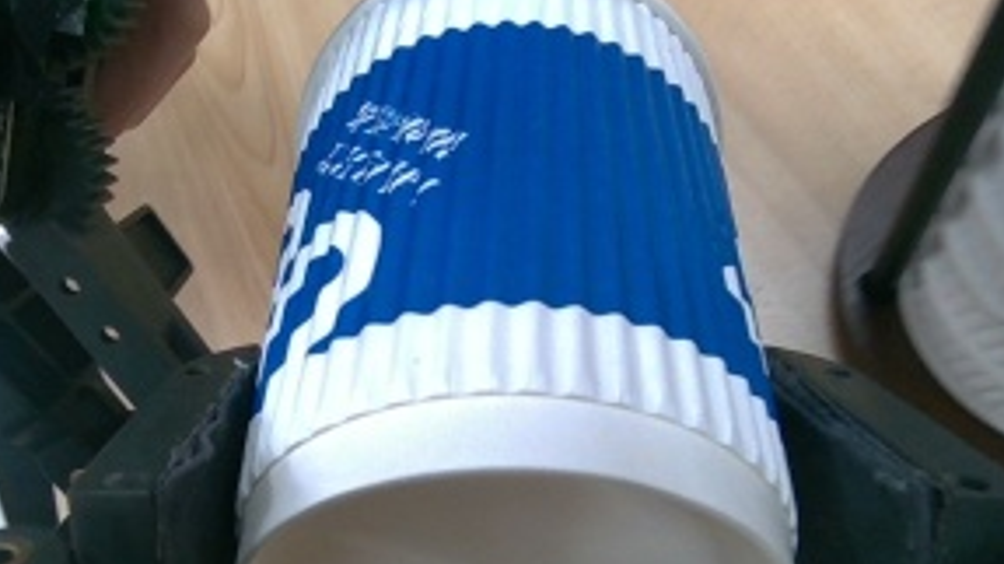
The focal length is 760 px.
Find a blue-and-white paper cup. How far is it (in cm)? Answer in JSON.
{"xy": [519, 551], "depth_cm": 7.5}
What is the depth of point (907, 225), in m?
0.145
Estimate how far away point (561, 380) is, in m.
0.066
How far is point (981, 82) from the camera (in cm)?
10.8
